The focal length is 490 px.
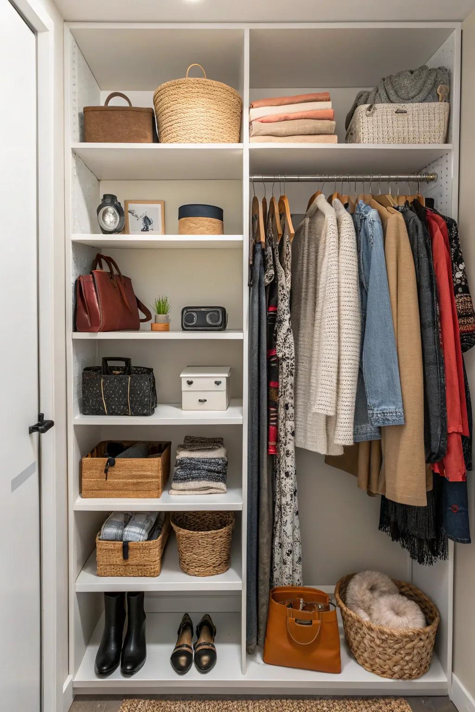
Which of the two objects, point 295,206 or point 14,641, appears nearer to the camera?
point 14,641

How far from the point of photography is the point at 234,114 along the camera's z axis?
6.06 ft

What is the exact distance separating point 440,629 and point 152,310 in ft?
5.84

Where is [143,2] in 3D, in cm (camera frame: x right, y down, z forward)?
(-32, -119, 166)

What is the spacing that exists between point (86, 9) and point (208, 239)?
880 millimetres

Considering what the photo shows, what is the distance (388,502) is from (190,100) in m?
1.73

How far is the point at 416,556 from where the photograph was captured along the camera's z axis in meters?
1.93

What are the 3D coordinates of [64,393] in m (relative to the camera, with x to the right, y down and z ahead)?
(-0.63, 0.14, 1.78)

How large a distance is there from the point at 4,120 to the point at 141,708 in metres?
2.01

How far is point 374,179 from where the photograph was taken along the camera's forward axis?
6.41ft

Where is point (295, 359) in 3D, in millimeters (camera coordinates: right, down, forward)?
(231, 16, 1960)

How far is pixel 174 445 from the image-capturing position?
231cm

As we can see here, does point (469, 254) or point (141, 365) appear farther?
point (141, 365)

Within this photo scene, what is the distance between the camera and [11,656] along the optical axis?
4.56 feet

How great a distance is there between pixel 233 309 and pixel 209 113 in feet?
2.68

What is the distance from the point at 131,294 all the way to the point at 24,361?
0.64 meters

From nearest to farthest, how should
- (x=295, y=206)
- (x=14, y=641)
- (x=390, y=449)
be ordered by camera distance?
(x=14, y=641)
(x=390, y=449)
(x=295, y=206)

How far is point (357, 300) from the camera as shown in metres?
1.75

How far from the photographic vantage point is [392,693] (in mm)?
1887

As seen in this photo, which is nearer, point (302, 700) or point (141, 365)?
point (302, 700)

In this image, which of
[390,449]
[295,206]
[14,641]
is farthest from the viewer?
[295,206]

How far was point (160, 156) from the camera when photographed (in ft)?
6.07

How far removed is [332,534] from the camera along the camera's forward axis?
92.2 inches
